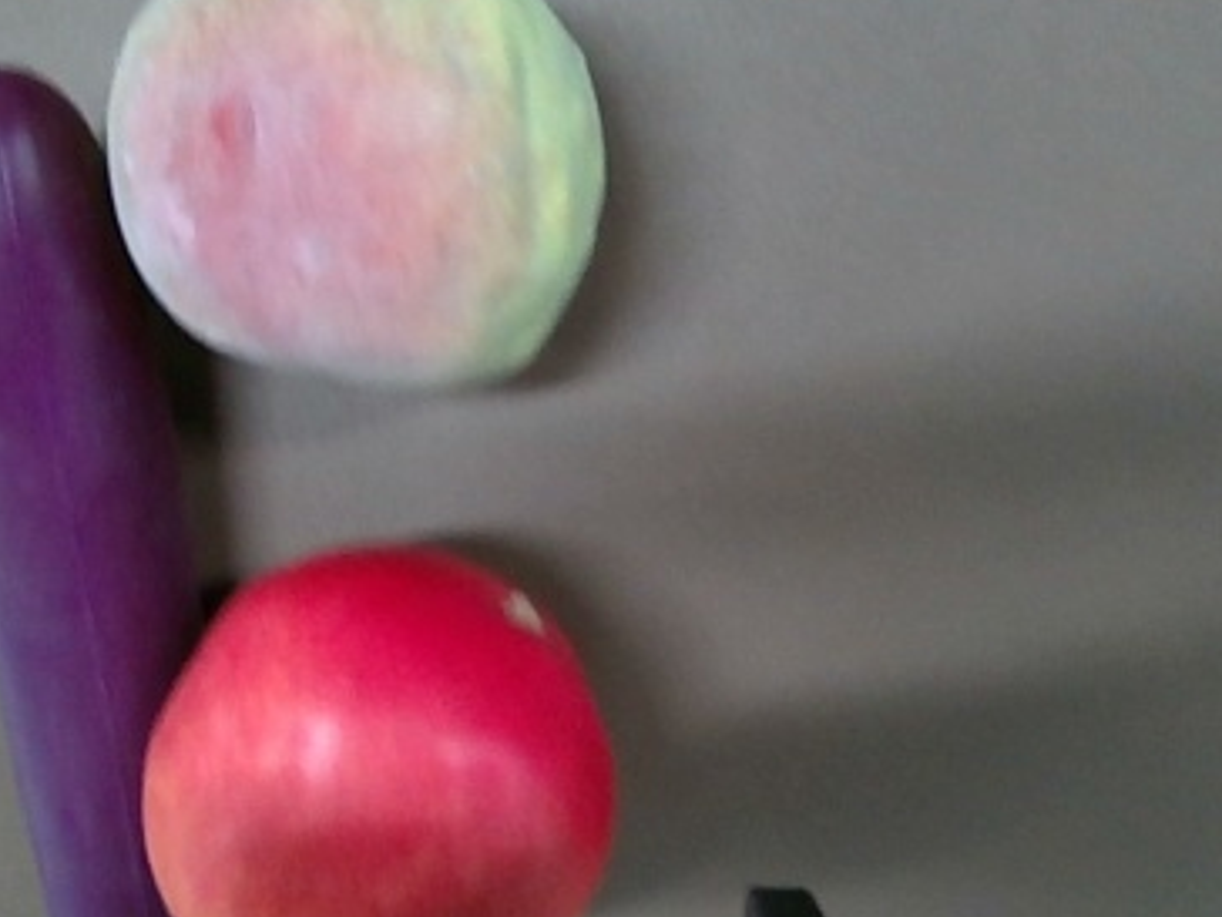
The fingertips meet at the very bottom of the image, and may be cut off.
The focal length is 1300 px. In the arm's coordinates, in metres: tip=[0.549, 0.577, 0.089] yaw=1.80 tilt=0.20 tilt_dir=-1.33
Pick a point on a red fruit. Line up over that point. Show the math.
Red fruit: at (377, 787)
Spot straight below the gripper: (403, 853)
Error right in the image ≈ -0.004 m
Error up in the image ≈ 0.009 m
Image right, in the arm's axes = (cos(yaw), sin(yaw)) = (cos(1.80), sin(1.80)) = (-0.227, 0.974)
Image up, in the arm's axes = (-sin(yaw), cos(yaw)) = (-0.974, -0.227)
Move = error right * image right + error up * image up = -0.004 * (-0.227, 0.974) + 0.009 * (-0.974, -0.227) = (-0.008, -0.006) m
New position = tip + move = (0.549, 0.577) + (-0.008, -0.006) = (0.541, 0.571) m
Distance to move = sqrt((-0.008)^2 + (-0.006)^2) = 0.010 m
Already lined up (within 0.02 m)? 0.010 < 0.02, so yes
